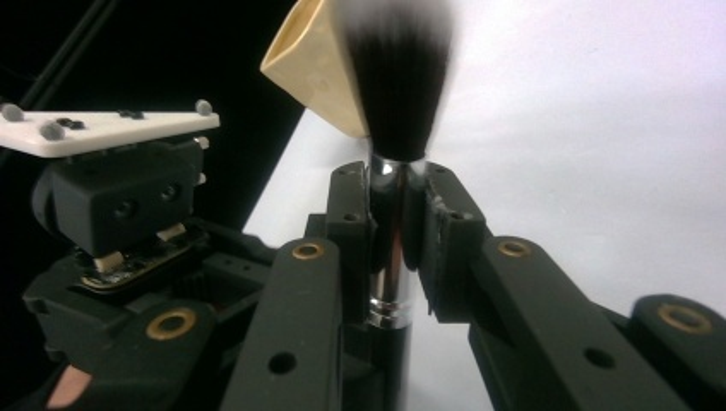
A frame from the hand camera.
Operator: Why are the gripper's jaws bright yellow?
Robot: They aren't yellow; the gripper's jaws are black.
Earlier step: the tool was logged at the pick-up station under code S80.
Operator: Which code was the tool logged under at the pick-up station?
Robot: S80
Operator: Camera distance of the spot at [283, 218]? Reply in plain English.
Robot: Estimated at 41.9 cm.
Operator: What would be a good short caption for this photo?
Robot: Robot gripper at work over a white surface
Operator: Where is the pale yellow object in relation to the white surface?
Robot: The pale yellow object is on the white surface, near its edge.
